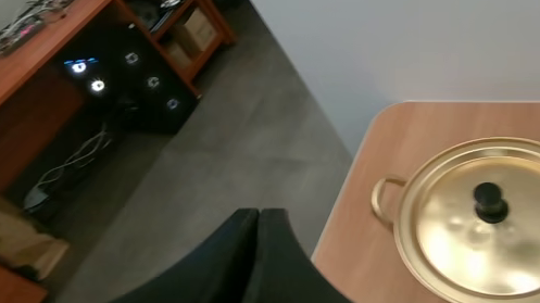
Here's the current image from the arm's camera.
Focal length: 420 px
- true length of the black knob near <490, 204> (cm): 3.5
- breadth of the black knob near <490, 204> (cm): 2.4
